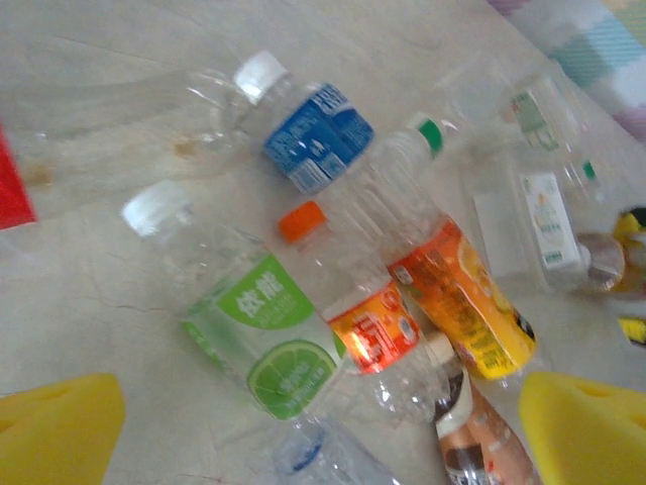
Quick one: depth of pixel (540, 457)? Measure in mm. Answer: 86
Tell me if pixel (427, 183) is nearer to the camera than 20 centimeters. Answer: no
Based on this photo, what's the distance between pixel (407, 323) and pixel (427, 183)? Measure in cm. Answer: 16.6
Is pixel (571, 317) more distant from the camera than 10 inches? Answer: yes
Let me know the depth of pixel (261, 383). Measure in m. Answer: 0.199
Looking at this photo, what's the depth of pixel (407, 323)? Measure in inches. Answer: 9.7
